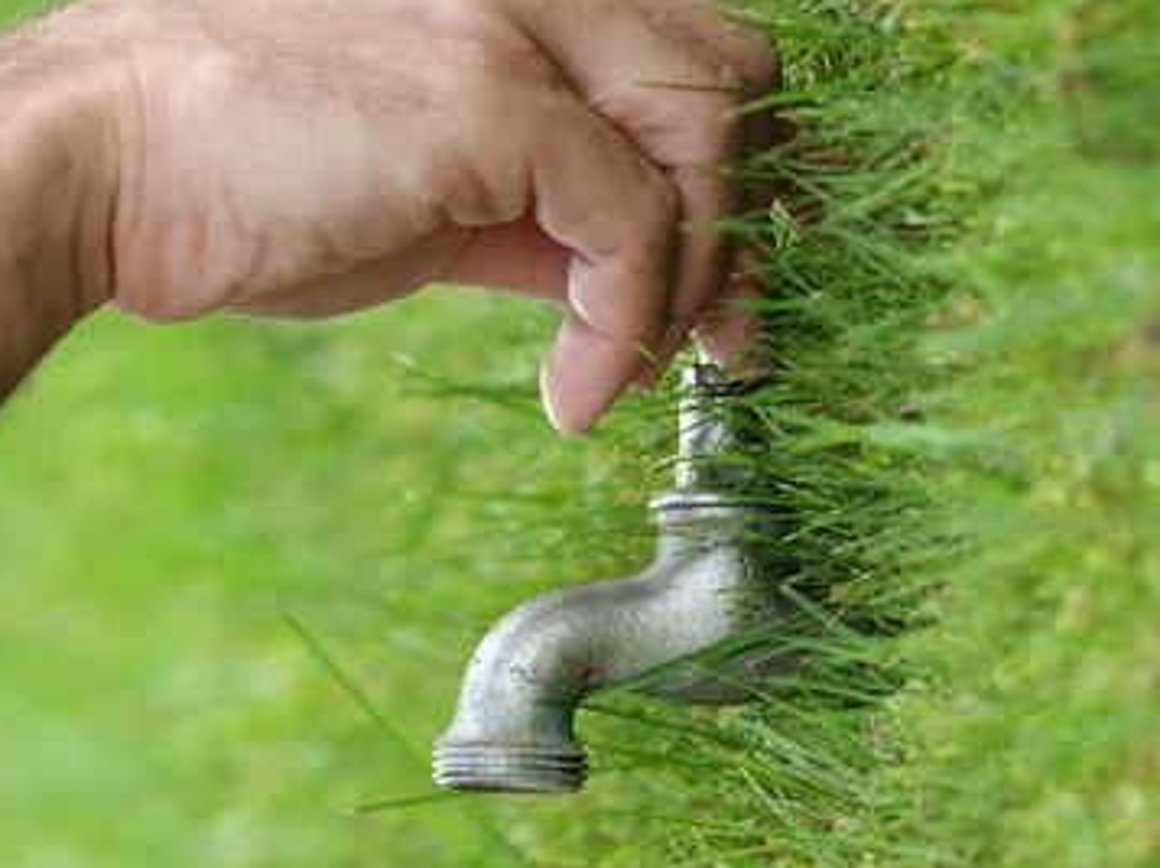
Operator: How far away does the metal fitting @ (631, 622) sit from the point where this was shot? Measure in cm. A rough figure will do.
Robot: 60
Operator: Find which of the spot at pixel (222, 24) and the spot at pixel (1145, 573) lies farther from the camera.
Robot: spot at pixel (222, 24)
Operator: Check whether the distance from the camera to the spot at pixel (284, 8) exceeds 140cm. Write 1 for yes and 0 for no.
Robot: 0
Operator: How far away does the spot at pixel (1005, 824) sit from the point where this was shot? Measure in cm. A rough figure will do.
Robot: 55
